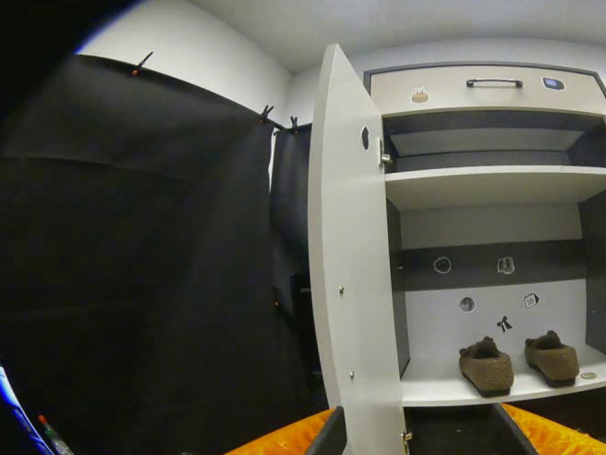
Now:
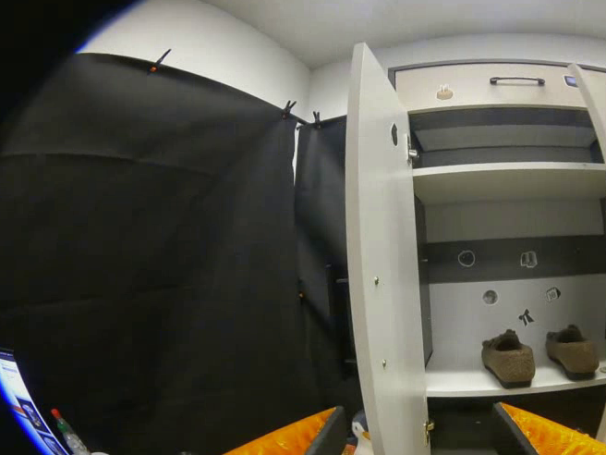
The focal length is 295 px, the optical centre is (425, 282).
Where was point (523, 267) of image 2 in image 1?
[500, 273]
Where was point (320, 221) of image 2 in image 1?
[294, 228]
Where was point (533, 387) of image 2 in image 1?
[512, 395]
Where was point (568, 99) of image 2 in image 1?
[545, 101]
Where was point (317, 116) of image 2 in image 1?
[294, 122]
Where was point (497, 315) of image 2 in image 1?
[474, 323]
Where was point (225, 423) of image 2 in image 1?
[205, 433]
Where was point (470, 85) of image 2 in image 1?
[446, 88]
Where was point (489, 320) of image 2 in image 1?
[466, 327]
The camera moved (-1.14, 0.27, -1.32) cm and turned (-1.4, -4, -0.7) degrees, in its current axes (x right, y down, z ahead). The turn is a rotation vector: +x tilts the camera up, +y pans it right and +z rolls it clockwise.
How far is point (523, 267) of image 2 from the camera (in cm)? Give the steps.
Same point in image 1: (500, 273)
Lens distortion: small
Corrected for the turn = (500, 273) rotated by (1.4, 4, 0.7) degrees = (523, 267)
Disparity in x = 523 - 523 = 0 px, too small to triangulate
Depth by eye ~ 71.6 cm
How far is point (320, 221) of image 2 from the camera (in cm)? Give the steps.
Same point in image 1: (294, 228)
Lens distortion: too large to triangulate
Depth by eye ~ 115.9 cm
